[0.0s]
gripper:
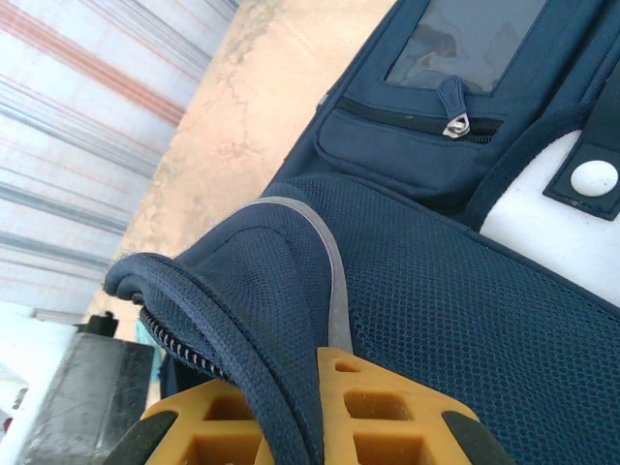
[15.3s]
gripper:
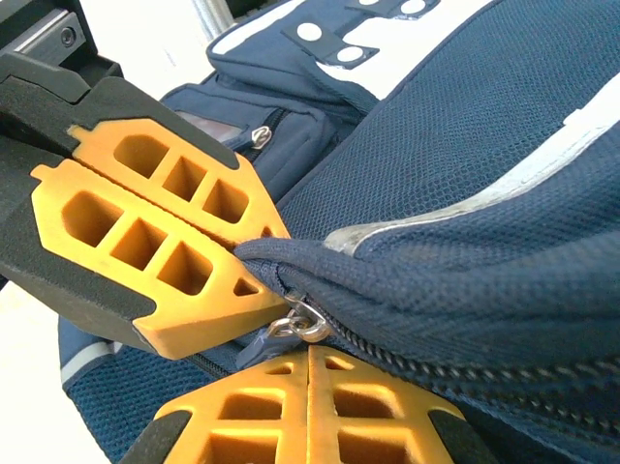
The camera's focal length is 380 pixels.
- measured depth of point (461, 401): 7 cm
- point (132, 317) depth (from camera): 7 cm
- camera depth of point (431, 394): 7 cm
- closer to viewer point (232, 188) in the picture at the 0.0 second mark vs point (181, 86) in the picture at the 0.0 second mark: point (232, 188) in the picture at the 0.0 second mark
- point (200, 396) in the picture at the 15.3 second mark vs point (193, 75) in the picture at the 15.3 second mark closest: point (200, 396) in the picture at the 15.3 second mark
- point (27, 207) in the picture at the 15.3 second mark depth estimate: 7 cm
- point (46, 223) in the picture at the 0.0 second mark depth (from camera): 60 cm
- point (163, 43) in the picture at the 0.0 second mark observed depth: 61 cm
